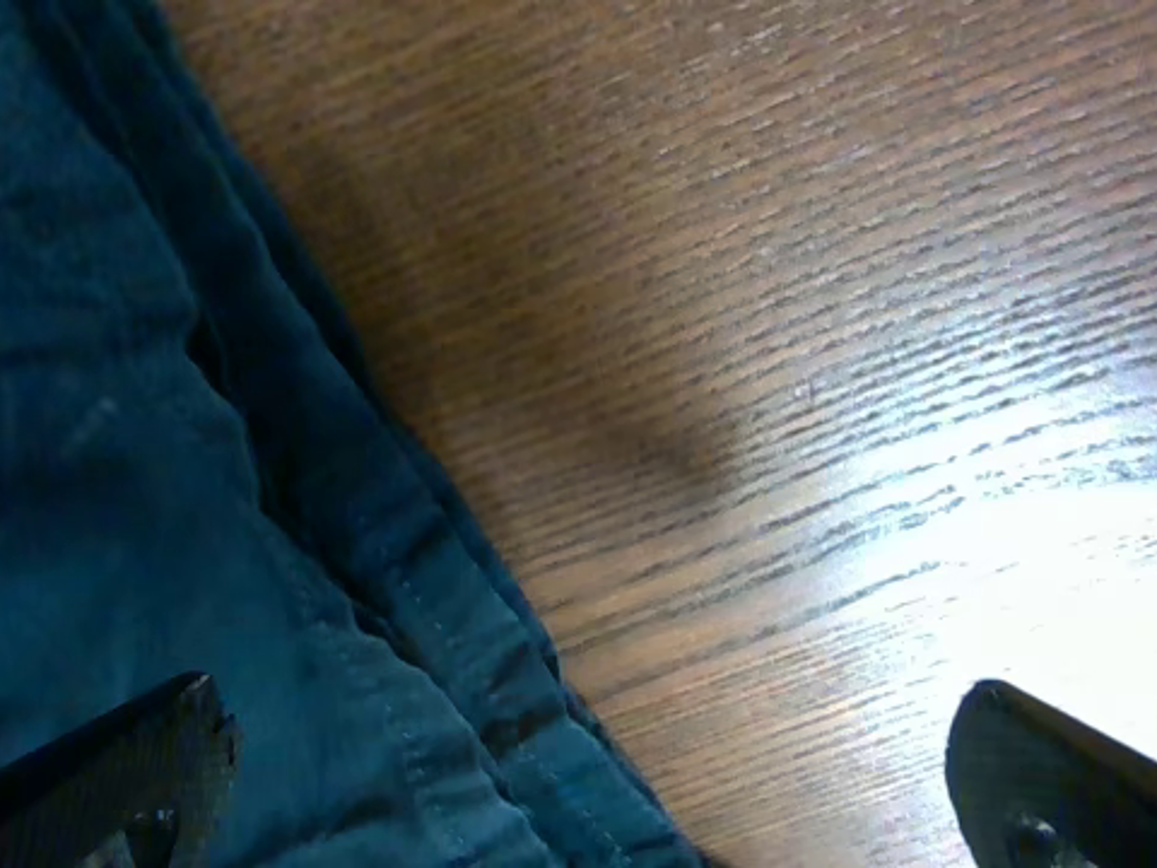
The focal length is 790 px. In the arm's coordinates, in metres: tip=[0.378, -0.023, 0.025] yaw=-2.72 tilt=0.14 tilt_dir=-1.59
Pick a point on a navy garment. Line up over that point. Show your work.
Navy garment: at (138, 502)
Spot straight below the gripper: (575, 582)
Offset right in the picture ≈ -0.066 m
Offset up in the picture ≈ 0.015 m
Picture right, in the arm's axes = (cos(yaw), sin(yaw)) = (cos(-2.72), sin(-2.72)) = (-0.912, -0.409)
Picture up, in the arm's axes = (-sin(yaw), cos(yaw)) = (0.409, -0.912)
Move = offset right × picture right + offset up × picture up = -0.066 × (-0.912, -0.409) + 0.015 × (0.409, -0.912) = (0.066, 0.013) m
Target = tip + move = (0.378, -0.023) + (0.066, 0.013) = (0.444, -0.010) m
Distance to move = √(0.066² + 0.013²) = 0.067 m
Lined up before moving (within 0.02 m)? 0.067 ≥ 0.02, so no
